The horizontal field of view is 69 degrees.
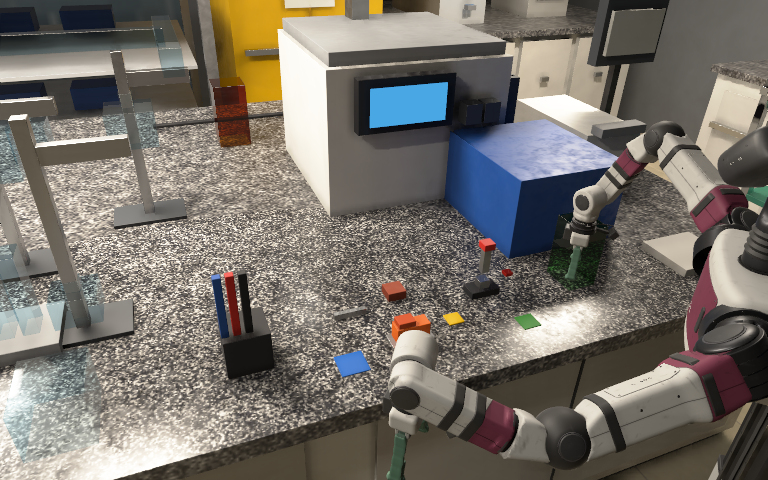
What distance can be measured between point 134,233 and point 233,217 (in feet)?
1.18

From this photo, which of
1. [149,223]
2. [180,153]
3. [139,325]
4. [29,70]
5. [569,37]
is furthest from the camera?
[569,37]

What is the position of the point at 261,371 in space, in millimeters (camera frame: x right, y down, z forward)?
(-321, 344, 1469)

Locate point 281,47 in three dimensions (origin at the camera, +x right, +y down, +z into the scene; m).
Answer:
(-0.455, -0.855, 2.491)

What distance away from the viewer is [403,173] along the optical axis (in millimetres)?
2228

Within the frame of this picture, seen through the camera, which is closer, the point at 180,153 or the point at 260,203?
the point at 260,203

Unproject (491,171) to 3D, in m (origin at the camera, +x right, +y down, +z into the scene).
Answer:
(0.378, -0.241, 1.975)

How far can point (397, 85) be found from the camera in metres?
1.98

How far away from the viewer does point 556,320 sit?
1681mm

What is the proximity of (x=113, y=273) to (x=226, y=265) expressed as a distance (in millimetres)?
360

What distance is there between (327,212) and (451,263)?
57.3 centimetres

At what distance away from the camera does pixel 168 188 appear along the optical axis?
7.832 feet

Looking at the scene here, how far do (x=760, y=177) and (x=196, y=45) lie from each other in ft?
18.62

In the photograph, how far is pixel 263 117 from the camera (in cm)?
318.6

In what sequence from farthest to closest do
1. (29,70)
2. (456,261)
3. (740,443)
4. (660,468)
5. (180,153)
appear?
(29,70) > (180,153) > (660,468) > (456,261) > (740,443)

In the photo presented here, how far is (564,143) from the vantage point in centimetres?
211.6

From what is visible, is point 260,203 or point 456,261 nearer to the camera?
point 456,261

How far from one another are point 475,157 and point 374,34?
25.18 inches

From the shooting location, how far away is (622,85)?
5.54 metres

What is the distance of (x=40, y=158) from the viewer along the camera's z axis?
1.33m

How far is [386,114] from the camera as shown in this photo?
2.00m

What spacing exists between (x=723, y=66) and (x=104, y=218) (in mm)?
4125

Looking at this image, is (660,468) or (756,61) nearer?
(660,468)
